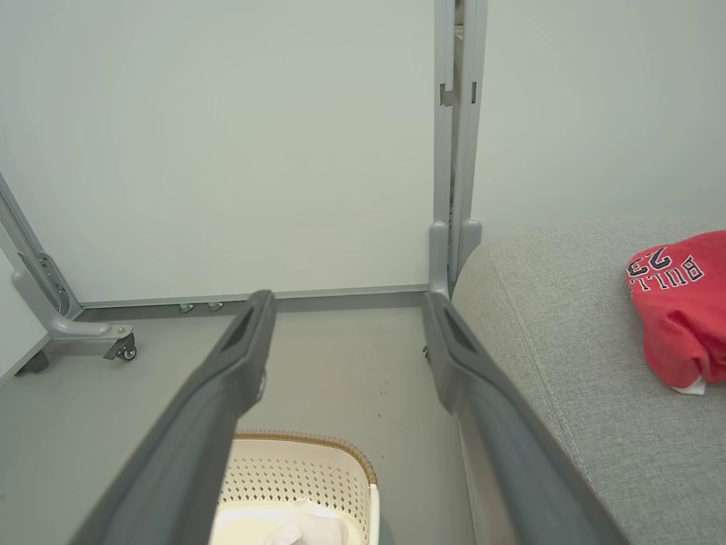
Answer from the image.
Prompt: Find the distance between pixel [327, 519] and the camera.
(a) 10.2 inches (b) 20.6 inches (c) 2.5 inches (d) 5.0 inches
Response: b

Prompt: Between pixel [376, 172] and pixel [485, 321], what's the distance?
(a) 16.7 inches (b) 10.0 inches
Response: a

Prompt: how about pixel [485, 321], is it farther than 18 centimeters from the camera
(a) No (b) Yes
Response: b

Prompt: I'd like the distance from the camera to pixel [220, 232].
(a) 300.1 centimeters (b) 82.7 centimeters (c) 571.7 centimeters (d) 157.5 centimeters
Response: b

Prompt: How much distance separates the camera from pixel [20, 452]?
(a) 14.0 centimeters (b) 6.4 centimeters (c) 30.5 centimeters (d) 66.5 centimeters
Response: d

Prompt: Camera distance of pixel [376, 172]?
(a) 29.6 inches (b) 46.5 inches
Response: a

